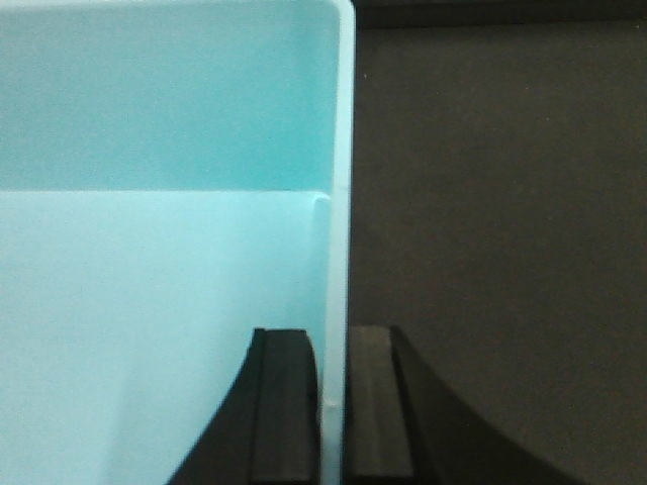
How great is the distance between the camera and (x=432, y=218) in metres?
0.579

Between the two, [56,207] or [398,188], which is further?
[398,188]

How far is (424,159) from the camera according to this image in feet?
2.095

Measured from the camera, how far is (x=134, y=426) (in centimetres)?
21.5

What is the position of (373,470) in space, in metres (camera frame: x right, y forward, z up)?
(0.008, 0.079, -0.038)

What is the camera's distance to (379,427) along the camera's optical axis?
8.6 centimetres

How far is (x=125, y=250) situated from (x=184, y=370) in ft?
0.196

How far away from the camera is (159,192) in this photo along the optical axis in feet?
0.800

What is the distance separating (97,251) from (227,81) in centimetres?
9.6

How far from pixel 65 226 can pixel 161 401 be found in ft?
0.300

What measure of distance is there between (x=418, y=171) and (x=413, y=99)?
0.149 m

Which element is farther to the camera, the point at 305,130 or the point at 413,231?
the point at 413,231

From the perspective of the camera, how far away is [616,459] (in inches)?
16.00

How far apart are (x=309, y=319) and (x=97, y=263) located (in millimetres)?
97

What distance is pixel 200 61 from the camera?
19.8 centimetres

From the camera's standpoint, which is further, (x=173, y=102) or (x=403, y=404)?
(x=173, y=102)

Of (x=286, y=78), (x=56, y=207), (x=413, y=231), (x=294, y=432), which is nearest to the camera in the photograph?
(x=294, y=432)

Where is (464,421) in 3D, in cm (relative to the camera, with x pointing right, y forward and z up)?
(2.2, 8.0, -3.1)

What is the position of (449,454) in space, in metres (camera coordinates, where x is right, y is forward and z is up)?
(0.018, 0.072, -0.032)

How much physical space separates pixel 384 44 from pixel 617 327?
560 mm

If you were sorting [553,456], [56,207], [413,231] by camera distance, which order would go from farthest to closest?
[413,231], [553,456], [56,207]

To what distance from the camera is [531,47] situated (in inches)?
31.38

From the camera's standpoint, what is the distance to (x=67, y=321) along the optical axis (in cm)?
21.2
